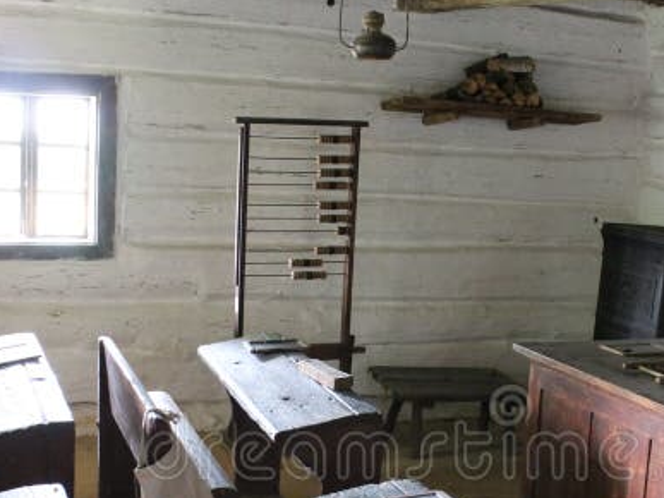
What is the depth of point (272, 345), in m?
6.078
